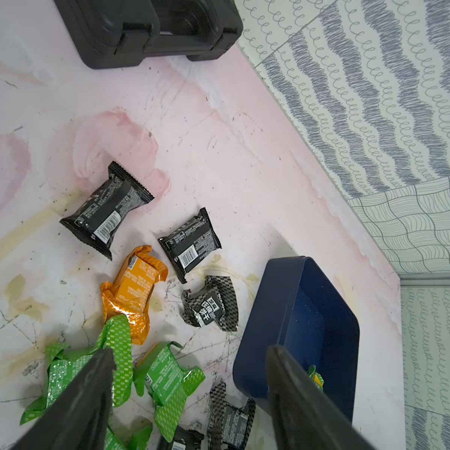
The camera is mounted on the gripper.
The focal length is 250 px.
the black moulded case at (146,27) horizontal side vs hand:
Left
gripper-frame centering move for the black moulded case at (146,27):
Left by 4.2 centimetres / up by 13.3 centimetres
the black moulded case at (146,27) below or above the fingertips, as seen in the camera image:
Above
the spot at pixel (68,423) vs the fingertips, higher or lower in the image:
Lower
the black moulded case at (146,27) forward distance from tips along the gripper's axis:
23.9 centimetres
